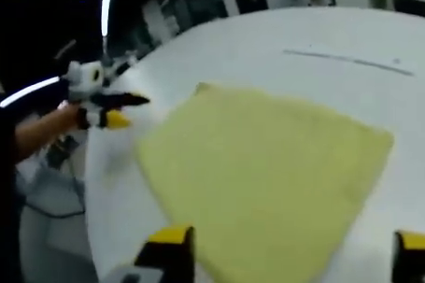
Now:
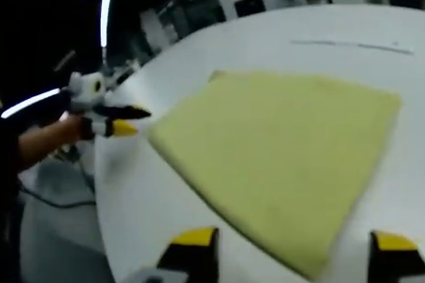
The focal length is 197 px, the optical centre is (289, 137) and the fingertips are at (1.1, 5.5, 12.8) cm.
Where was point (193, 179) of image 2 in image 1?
[169, 209]
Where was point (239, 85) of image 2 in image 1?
[222, 104]
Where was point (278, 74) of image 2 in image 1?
[264, 94]
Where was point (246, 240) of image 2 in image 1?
out of view
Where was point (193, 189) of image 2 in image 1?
[169, 220]
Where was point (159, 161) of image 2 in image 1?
[140, 178]
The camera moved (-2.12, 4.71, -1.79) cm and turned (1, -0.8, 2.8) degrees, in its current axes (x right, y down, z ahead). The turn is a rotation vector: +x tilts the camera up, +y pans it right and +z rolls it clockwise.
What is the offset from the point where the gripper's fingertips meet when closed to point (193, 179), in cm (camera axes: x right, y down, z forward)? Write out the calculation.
Same point in image 1: (169, 209)
Lens distortion: too large to triangulate
Depth ≈ 20.5 cm
Right of the camera ≈ -11.1 cm
Down from the camera ≈ 4.8 cm
Offset = (right, down, depth) - fingertips = (-11.1, 4.8, 20.5) - (1.1, 5.5, 12.8) = (-12.2, -0.7, 7.7) cm
Would the fingertips close on that exact spot? no
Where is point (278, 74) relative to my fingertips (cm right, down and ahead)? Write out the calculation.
Same point in image 1: (264, 94)
Lens distortion: too large to triangulate
Depth ≈ 32.7 cm
Right of the camera ≈ -1.8 cm
Down from the camera ≈ -11.0 cm
Offset = (right, down, depth) - fingertips = (-1.8, -11.0, 32.7) - (1.1, 5.5, 12.8) = (-2.9, -16.5, 19.9) cm
Would the fingertips close on that exact spot? no
